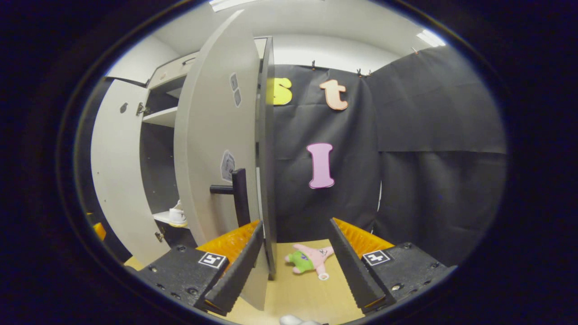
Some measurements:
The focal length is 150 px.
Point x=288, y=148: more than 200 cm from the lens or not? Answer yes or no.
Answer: no
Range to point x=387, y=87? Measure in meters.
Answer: The camera is 0.687 m from point x=387, y=87.
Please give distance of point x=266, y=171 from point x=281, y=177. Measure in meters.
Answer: 0.574 m or so.
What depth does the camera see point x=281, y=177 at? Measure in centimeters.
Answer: 94.3 cm or so.
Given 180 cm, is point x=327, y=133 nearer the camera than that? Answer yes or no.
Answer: yes
